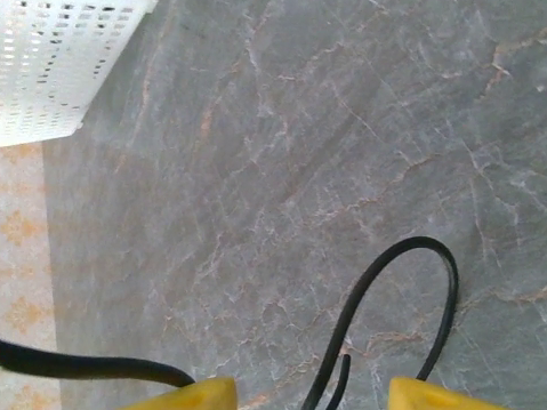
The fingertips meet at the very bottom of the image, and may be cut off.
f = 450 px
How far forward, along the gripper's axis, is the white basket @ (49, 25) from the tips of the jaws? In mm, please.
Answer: Estimated 266 mm.
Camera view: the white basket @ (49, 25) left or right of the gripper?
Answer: Pretty sure it's left.
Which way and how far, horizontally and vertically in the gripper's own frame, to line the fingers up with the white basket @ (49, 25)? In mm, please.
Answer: Shift 181 mm to the left and 66 mm up.
